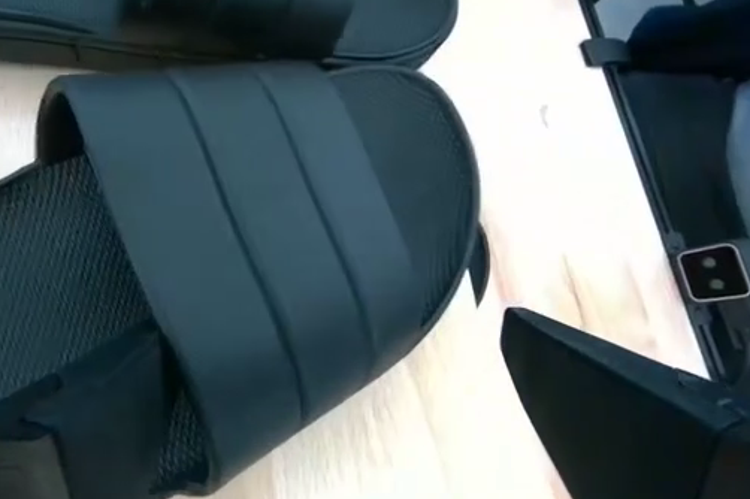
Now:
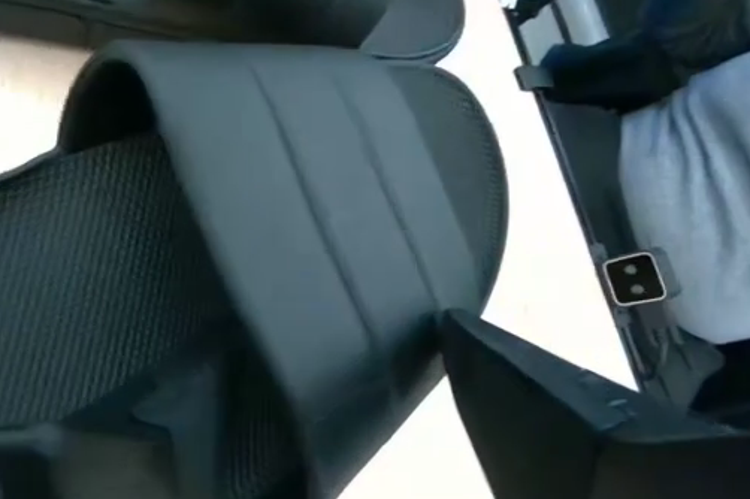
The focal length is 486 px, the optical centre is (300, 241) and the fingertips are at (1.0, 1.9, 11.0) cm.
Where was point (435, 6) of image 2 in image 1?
[423, 1]
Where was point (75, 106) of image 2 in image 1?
[44, 128]
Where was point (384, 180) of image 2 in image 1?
[313, 189]
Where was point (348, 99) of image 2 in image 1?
[281, 115]
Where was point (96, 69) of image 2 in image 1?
[52, 98]
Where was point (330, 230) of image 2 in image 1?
[246, 234]
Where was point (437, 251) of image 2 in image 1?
[367, 250]
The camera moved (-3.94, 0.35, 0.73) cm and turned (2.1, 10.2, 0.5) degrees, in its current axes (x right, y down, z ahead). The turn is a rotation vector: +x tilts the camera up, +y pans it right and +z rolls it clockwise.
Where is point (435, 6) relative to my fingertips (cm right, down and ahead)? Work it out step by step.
Match in image 1: (423, 1)
Lens distortion: small
With the camera's turn undone = (423, 1) rotated by (-2.1, -10.2, -0.5) degrees = (331, 28)
Parallax in x = 331 − 435 = -104 px
Pixels from centre = 331 − 300 = 31 px
Depth = (focal length × move right − pixels from centre × move ahead) ÷ parallax = (486 × (-3.94) − 31 × 0.73) ÷ (-104) = (-1914.84 − 22.63) ÷ (-104) = -1937.47 ÷ (-104) = 18.6 cm
Right of the camera = (x − centre x) × depth ÷ focal length = (435 − 300) × 18.6 ÷ 486 = 5.2 cm
Down from the camera = (y − centre y) × depth ÷ focal length = (6 − 241) × 18.6 ÷ 486 = -9.0 cm
From the fingertips = (right, down, depth) − fingertips = (5.2, -9.0, 18.6) − (1.0, 1.9, 11.0) = (4.2, -10.9, 7.6) cm
Between the fingers? no
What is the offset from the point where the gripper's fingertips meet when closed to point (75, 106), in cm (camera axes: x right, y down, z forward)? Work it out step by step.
Match in image 1: (44, 128)
Lens distortion: small
With the camera's turn undone = (44, 128) rotated by (-2.1, -10.2, -0.5) degrees = (-78, 137)
Parallax in x = -78 − 75 = -153 px
Pixels from centre = -78 − 300 = -378 px
Depth = (focal length × move right − pixels from centre × move ahead) ÷ parallax = (486 × (-3.94) − (-378) × 0.73) ÷ (-153) = (-1914.84 − (-275.94)) ÷ (-153) = -1638.9 ÷ (-153) = 10.7 cm
Right of the camera = (x − centre x) × depth ÷ focal length = (75 − 300) × 10.7 ÷ 486 = -5.0 cm
Down from the camera = (y − centre y) × depth ÷ focal length = (106 − 241) × 10.7 ÷ 486 = -3.0 cm
From the fingertips = (right, down, depth) − fingertips = (-5.0, -3.0, 10.7) − (1.0, 1.9, 11.0) = (-6.0, -4.9, -0.3) cm
Between the fingers? no
